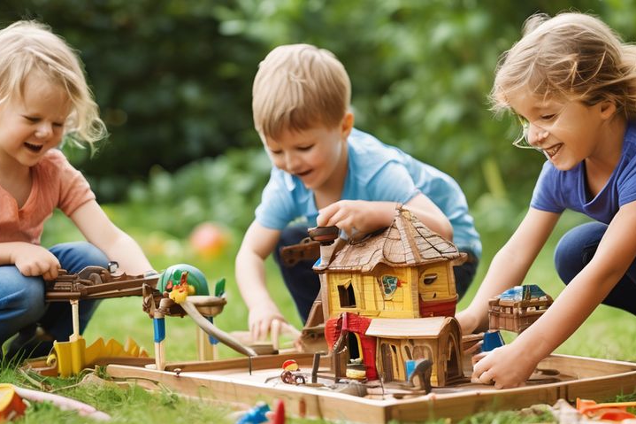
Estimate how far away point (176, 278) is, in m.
2.492
